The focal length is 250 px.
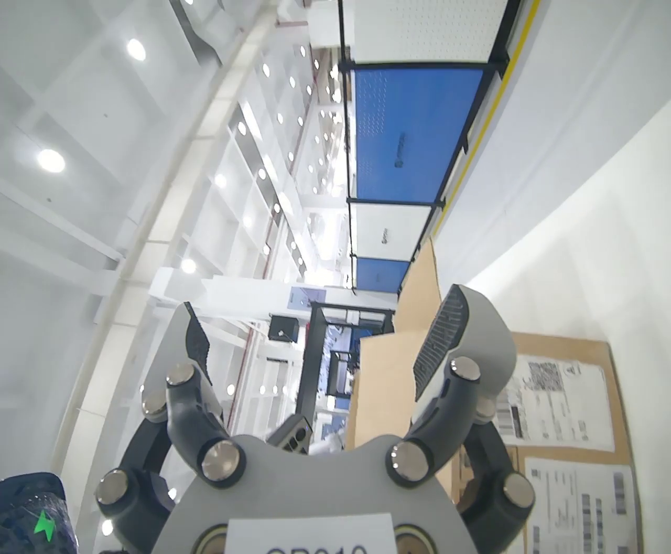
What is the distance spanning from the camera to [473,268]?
2.145m

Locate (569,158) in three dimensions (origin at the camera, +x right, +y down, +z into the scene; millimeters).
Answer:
(1090, -521, 1099)

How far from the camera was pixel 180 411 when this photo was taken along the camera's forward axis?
68 millimetres

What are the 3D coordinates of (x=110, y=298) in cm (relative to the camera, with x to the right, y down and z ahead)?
(-301.6, 36.7, 331.6)

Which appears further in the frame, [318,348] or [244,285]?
[244,285]

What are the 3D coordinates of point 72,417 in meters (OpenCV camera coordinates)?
(-3.189, 1.787, 2.843)

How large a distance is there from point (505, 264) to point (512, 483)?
0.478 metres

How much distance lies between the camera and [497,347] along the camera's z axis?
0.251ft

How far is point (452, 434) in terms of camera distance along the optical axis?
62 millimetres

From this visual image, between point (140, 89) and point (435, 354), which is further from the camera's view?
point (140, 89)

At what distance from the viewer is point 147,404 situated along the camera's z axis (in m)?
0.076

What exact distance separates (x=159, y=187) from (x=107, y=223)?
0.905 metres

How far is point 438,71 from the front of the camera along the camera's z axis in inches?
72.58

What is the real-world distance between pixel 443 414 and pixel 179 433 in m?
0.069

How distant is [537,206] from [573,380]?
1484mm

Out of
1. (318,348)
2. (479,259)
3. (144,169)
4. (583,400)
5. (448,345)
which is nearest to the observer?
(448,345)

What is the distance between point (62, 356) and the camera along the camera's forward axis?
9.864 feet

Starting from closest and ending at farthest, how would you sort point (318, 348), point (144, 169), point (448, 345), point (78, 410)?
1. point (448, 345)
2. point (318, 348)
3. point (78, 410)
4. point (144, 169)

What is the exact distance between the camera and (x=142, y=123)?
12.072ft

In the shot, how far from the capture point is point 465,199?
246.8cm

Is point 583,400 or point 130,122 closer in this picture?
point 583,400

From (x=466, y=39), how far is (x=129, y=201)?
4532 mm

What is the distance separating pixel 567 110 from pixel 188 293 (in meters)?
4.337
